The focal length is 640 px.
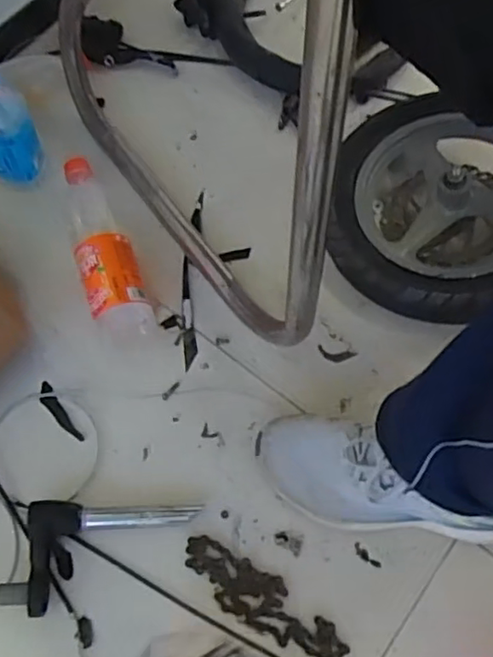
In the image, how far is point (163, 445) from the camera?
66.9 cm

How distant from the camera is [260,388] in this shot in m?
0.70

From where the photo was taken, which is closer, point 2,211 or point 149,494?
point 149,494

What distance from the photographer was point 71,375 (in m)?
0.69

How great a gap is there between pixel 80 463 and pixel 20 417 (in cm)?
8.1

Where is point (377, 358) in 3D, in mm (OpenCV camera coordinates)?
(148, 34, 721)

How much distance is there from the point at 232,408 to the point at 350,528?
0.561ft

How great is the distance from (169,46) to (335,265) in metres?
0.40

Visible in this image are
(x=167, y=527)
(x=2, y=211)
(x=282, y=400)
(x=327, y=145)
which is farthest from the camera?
(x=2, y=211)

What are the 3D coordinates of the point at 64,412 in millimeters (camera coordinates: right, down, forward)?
(-194, 89, 673)

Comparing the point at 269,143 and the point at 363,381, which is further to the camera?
the point at 269,143

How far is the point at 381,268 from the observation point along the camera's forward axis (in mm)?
696

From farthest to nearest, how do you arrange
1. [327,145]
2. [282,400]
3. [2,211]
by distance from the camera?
[2,211] > [282,400] > [327,145]

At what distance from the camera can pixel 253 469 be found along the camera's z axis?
26.13 inches

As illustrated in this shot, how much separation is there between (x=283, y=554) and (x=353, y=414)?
6.54 inches

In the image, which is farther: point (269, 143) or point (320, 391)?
point (269, 143)

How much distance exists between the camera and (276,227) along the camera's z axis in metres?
0.77

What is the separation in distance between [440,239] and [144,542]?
1.513 feet

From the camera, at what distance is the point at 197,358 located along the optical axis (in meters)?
0.71

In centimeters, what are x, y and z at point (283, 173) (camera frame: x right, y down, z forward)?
(4.6, -19.6, 80.7)

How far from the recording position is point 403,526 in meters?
0.63

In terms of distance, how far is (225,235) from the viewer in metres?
0.76

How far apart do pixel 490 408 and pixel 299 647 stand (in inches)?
14.76
